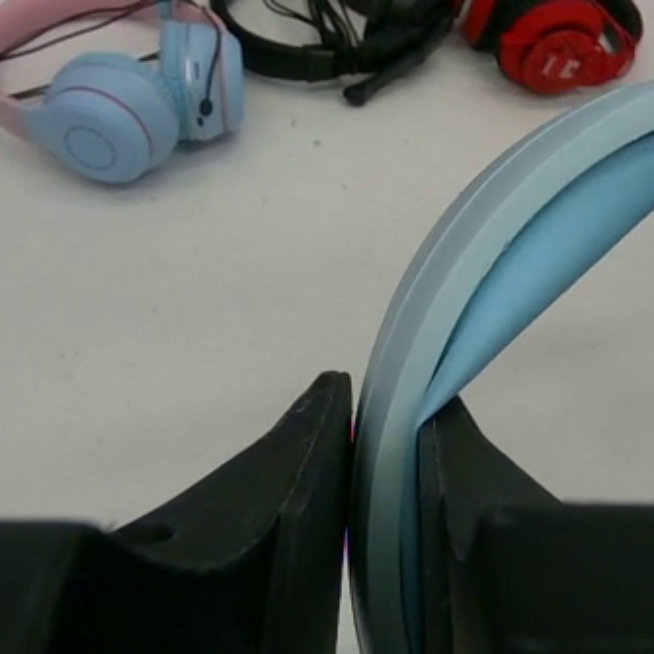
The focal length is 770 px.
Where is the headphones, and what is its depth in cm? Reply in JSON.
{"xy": [545, 12], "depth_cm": 59.6}
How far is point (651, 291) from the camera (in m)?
0.556
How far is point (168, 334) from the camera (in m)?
0.461
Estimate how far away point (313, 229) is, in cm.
52.7
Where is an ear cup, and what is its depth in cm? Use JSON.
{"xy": [106, 120], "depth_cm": 46.1}
